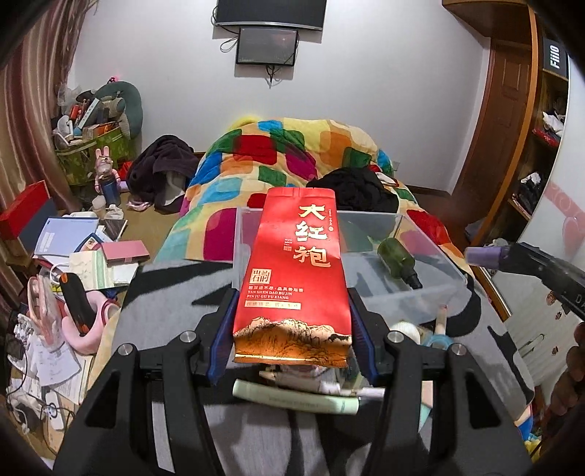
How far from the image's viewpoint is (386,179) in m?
0.824

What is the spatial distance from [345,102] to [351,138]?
0.894m

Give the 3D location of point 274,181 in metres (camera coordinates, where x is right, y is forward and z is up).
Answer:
(-0.057, 0.693, 0.172)

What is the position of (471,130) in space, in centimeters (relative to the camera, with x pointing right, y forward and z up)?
(184.6, 157.8, 110.0)

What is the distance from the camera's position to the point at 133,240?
64.2cm

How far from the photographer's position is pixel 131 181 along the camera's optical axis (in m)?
0.706

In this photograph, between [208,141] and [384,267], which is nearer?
[384,267]

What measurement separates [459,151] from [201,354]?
2684mm

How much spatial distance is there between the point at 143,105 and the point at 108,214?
3.637 ft

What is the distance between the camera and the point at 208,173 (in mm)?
695

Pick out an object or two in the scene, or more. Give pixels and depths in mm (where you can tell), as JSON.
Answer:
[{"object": "grey-and-black blanket", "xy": [172, 289], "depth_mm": 240}, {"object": "green bottle", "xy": [397, 258], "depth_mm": 291}, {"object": "clear plastic bin", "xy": [431, 289]}, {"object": "red tea packet", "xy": [296, 271], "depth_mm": 107}, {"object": "pale green tube", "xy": [293, 397], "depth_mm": 149}]

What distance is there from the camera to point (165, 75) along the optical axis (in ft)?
3.641

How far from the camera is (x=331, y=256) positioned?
0.116m

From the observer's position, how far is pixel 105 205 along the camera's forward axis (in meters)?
0.714

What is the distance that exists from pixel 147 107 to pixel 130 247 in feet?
4.424

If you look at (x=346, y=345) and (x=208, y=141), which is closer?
(x=346, y=345)

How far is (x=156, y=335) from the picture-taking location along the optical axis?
0.595 ft

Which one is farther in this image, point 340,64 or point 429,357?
point 340,64
